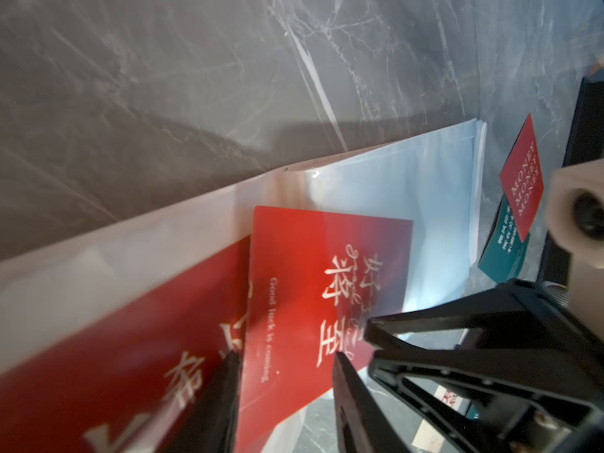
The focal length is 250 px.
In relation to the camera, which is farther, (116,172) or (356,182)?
(356,182)

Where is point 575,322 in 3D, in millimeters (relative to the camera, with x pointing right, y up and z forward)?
(135, -44, 135)

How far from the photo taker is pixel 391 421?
0.870 feet

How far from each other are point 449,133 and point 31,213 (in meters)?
0.269

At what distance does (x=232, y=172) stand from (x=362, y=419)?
10.5 cm

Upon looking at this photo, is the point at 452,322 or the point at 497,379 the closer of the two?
the point at 497,379

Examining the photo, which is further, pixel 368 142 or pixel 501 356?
pixel 368 142

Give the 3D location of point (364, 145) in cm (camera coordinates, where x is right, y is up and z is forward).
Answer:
(4.2, 5.2, 17.3)

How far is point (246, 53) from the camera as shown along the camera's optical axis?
118mm

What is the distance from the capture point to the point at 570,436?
10.9 cm

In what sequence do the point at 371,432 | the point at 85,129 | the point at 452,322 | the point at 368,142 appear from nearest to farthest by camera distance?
the point at 371,432, the point at 85,129, the point at 452,322, the point at 368,142

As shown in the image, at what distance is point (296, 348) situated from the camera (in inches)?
5.17

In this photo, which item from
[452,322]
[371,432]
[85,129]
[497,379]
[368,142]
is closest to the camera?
[371,432]

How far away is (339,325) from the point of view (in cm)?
15.0

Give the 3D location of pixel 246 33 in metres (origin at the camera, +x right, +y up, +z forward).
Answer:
(-0.027, 0.085, 0.117)

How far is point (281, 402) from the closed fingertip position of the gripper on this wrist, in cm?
4.7

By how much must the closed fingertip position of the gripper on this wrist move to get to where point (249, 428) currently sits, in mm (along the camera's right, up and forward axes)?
(-19, -38, 21)

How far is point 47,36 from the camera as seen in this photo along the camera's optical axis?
0.262 feet

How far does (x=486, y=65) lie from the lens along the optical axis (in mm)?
246

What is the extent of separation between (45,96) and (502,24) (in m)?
0.354

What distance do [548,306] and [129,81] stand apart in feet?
0.739

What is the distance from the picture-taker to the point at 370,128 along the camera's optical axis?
17.4 cm

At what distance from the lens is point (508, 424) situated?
0.408ft

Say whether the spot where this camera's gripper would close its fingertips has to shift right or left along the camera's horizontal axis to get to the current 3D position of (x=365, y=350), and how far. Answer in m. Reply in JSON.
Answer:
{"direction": "right", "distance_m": 0.046}

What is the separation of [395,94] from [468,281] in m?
0.235

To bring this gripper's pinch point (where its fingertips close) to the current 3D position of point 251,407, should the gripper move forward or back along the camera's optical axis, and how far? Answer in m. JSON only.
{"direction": "forward", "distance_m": 0.021}

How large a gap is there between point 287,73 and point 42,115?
105 mm
